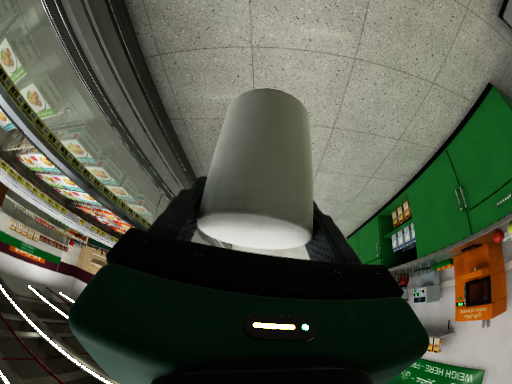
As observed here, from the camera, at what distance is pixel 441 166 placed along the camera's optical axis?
1.29m

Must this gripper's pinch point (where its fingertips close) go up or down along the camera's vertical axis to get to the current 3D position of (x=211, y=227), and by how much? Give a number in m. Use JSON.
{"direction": "down", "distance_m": 0.018}

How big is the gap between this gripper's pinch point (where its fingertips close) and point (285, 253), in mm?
5629

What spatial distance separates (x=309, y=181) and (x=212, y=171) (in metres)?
0.06

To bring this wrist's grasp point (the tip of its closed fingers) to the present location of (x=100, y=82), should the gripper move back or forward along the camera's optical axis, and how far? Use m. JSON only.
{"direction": "forward", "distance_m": 0.580}

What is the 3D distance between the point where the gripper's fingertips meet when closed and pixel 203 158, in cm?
197.8

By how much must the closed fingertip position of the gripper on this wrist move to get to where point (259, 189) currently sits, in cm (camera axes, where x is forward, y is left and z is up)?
(-7.2, -0.3, 0.7)

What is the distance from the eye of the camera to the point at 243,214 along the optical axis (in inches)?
4.27

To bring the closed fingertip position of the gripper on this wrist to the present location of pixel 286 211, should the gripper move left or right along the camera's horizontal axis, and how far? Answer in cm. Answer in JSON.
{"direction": "right", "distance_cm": 1.8}

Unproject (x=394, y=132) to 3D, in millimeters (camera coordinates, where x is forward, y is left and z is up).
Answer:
(1381, -1102, 474)

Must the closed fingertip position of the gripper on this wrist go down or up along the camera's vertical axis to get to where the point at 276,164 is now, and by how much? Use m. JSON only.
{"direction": "up", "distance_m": 0.022}

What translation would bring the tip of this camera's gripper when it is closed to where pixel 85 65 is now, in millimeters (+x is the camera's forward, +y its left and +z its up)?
(443, 797, 598)

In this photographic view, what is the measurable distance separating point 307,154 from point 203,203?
0.08 m

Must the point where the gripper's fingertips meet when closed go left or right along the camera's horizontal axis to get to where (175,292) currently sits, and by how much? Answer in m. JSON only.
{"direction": "left", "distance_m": 0.020}

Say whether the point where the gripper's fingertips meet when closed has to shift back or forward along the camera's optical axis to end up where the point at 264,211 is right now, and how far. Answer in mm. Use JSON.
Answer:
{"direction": "back", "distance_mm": 78}

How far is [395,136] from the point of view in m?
1.41

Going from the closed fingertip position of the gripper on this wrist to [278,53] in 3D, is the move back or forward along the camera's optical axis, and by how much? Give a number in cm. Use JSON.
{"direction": "forward", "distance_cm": 84.0}

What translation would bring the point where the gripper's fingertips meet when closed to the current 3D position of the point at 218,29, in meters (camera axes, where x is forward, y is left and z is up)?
(0.728, 0.207, 0.906)

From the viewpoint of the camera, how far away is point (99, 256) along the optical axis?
9.20m

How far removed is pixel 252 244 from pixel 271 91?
12.3 cm
